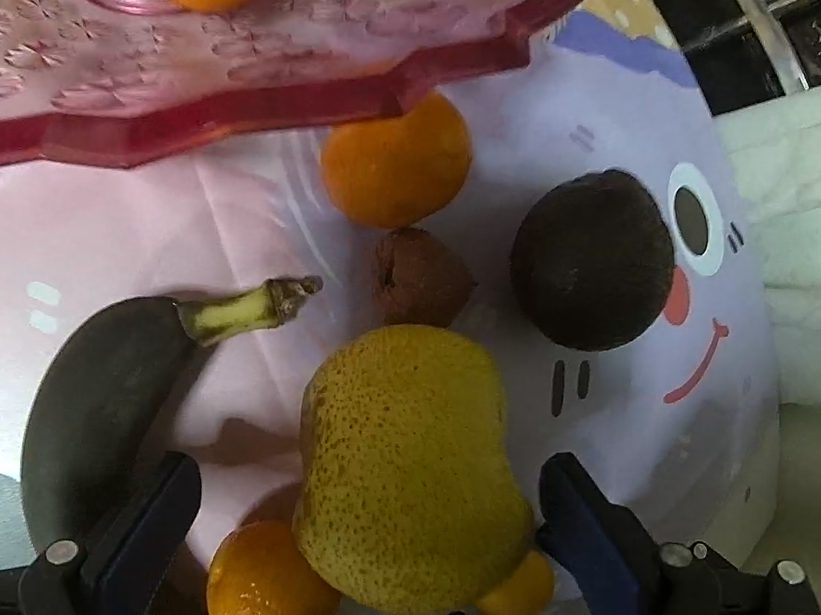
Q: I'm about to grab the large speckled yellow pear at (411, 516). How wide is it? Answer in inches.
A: Approximately 1.7 in.
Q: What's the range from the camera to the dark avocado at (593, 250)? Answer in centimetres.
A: Approximately 11.7 cm.
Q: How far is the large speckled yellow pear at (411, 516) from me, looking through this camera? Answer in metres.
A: Approximately 0.080 m.
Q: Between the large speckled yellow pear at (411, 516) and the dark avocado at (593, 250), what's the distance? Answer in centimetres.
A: Approximately 8.8 cm.
